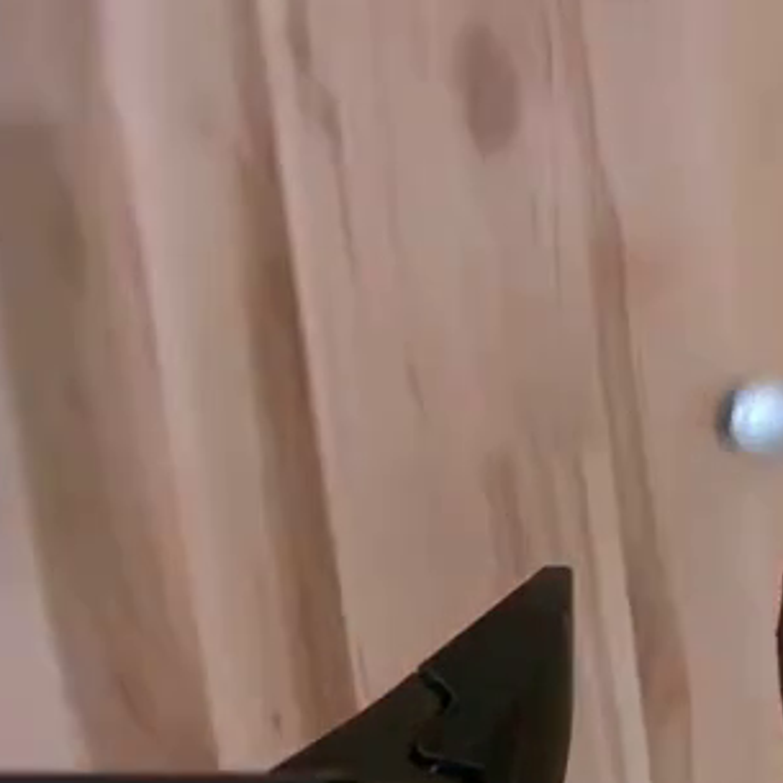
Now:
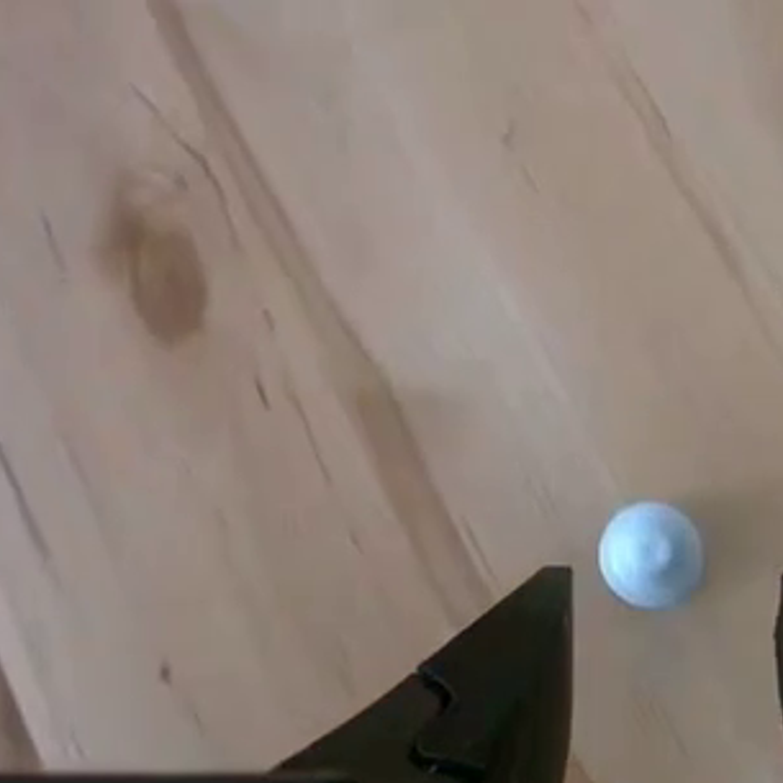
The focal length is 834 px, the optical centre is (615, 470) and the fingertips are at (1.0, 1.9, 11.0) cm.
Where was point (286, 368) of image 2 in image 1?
[556, 203]
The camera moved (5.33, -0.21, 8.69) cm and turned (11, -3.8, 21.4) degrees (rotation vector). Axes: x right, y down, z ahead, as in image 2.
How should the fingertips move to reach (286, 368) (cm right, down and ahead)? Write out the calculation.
In image 1: (556, 203)
Lens distortion: small
Without the rotation = (556, 203) rotated by (-11, 3.8, -21.4) degrees = (551, 396)
Parallax in x = 551 - 286 = 265 px
Pixels from centre = 551 - 615 = -64 px
Depth = (focal length · move right - pixels from centre · move ahead) / parallax = (834 · 5.33 - (-64) · 8.69) / 265 = (4445.22 - (-556.16)) / 265 = 5001.38 / 265 = 18.9 cm
Right of the camera = (x - centre x) · depth / focal length = (286 - 615) · 18.9 / 834 = -7.5 cm
Down from the camera = (y - centre y) · depth / focal length = (368 - 470) · 18.9 / 834 = -2.3 cm
Offset = (right, down, depth) - fingertips = (-7.5, -2.3, 18.9) - (1.0, 1.9, 11.0) = (-8.5, -4.2, 7.9) cm
Between the fingers? no
